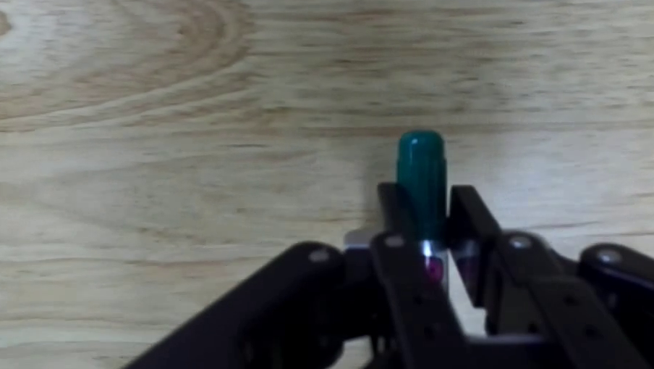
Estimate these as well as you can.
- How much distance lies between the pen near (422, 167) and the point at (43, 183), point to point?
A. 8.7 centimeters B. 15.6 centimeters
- B. 15.6 centimeters
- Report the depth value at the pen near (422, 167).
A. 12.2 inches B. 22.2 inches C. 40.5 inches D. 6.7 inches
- D. 6.7 inches
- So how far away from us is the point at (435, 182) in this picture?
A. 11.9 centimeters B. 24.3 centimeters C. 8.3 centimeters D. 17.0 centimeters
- D. 17.0 centimeters
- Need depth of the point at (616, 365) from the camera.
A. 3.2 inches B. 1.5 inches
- A. 3.2 inches
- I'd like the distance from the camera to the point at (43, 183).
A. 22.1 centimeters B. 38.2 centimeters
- A. 22.1 centimeters
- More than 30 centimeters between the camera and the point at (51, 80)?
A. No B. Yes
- A. No
